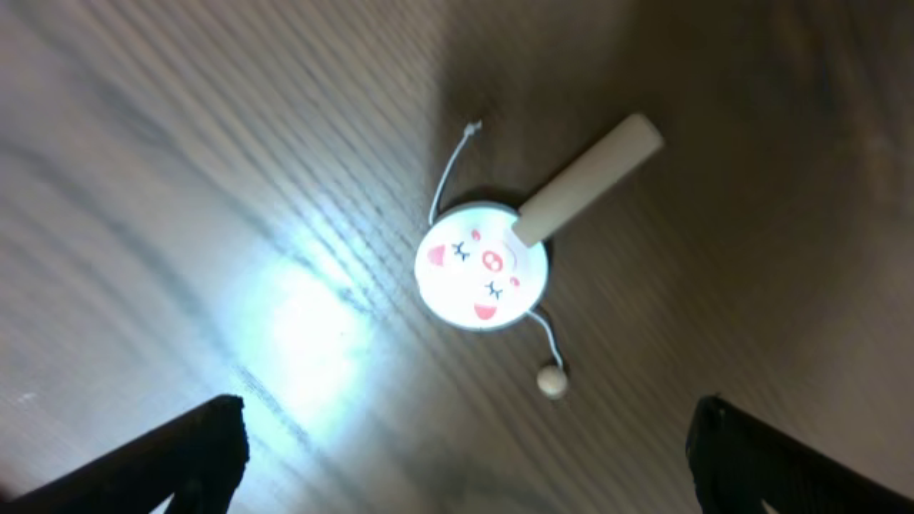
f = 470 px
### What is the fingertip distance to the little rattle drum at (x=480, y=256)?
8.6 cm

